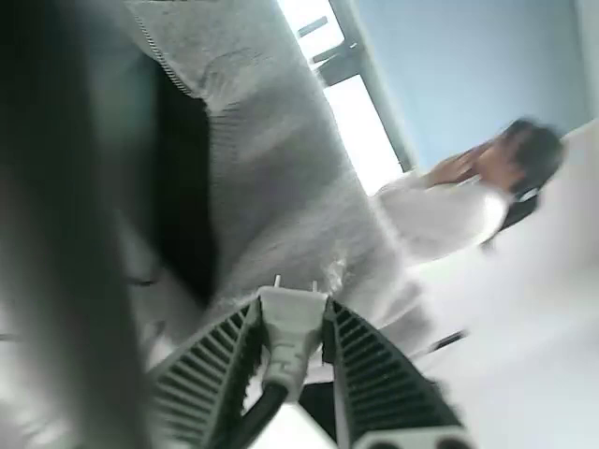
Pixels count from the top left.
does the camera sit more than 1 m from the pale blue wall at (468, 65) Yes
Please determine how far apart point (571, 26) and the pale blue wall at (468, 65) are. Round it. About 0.6 m
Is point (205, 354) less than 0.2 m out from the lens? Yes
